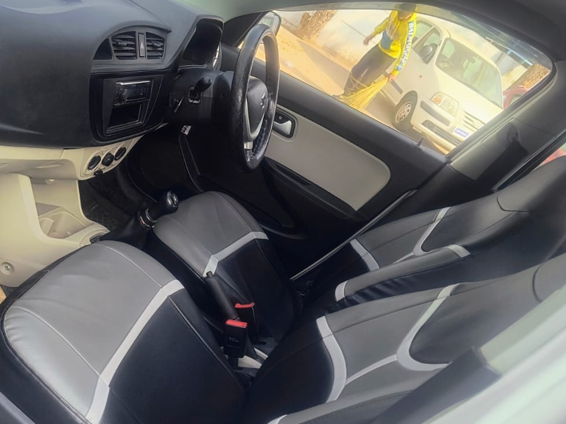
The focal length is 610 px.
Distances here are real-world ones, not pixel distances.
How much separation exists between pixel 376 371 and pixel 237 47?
132cm

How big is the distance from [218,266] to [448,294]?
0.65 m

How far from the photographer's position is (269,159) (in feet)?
6.88

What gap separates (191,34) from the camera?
5.42ft

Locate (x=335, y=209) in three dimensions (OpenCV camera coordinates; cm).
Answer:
(17, -1, 209)

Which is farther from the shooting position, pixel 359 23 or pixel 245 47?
pixel 359 23

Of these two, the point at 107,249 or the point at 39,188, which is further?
the point at 39,188

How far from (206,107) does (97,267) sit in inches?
24.1

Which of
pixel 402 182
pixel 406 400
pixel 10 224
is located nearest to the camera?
pixel 406 400

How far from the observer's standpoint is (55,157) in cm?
150

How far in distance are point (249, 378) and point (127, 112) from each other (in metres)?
0.75

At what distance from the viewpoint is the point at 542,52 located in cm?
173

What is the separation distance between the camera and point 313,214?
211 centimetres

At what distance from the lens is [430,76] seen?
1.93 meters

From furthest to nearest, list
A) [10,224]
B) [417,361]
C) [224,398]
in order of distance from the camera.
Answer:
[10,224] > [224,398] > [417,361]

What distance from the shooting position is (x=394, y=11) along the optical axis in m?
1.80

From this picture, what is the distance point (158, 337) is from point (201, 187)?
3.24ft

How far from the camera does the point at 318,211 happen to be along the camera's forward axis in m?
2.10

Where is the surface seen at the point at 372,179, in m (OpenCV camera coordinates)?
(0.29, -0.11, 2.05)

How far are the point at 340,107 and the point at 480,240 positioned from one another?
2.62 ft

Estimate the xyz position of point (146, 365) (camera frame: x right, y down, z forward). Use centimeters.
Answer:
(-27, 30, 119)

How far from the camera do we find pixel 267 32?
149cm

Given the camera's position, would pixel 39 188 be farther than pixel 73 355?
Yes
